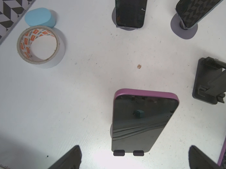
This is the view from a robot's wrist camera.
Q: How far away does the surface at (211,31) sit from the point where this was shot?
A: 29.8 cm
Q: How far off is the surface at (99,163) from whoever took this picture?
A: 25.0 cm
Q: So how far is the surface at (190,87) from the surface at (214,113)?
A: 9.2 cm
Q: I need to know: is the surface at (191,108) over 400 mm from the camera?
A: no
